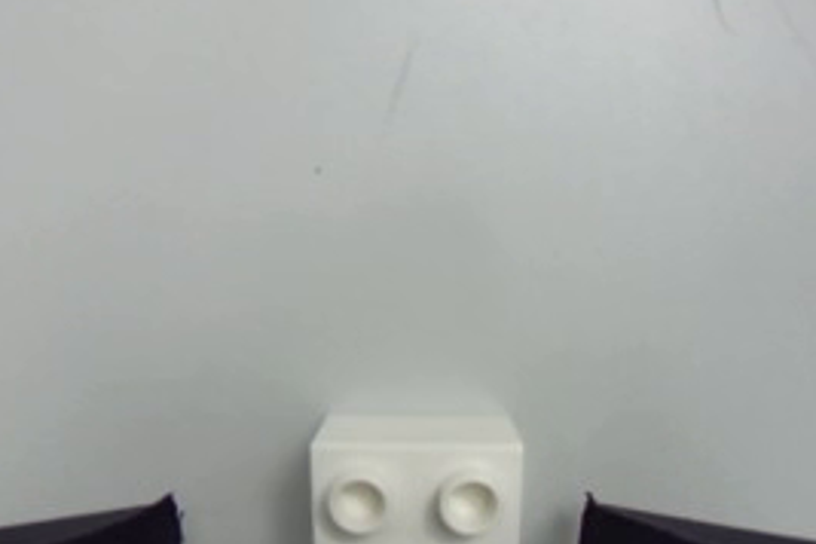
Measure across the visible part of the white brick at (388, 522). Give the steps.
Real span ≈ 3.2 cm
Endpoints: (313, 522), (521, 522)
Span in the image = 521 − 313 = 208 px
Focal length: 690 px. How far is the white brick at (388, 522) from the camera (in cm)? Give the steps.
Depth = focal length × real span ÷ span in the image = 690 × 3.2 ÷ 208 = 10.6 cm
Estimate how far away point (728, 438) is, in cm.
11.5
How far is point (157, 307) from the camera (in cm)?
11.9
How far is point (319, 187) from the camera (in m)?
0.114
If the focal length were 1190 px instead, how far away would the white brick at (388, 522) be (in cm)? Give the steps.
Depth = focal length × real span ÷ span in the image = 1190 × 3.2 ÷ 208 = 18.3 cm
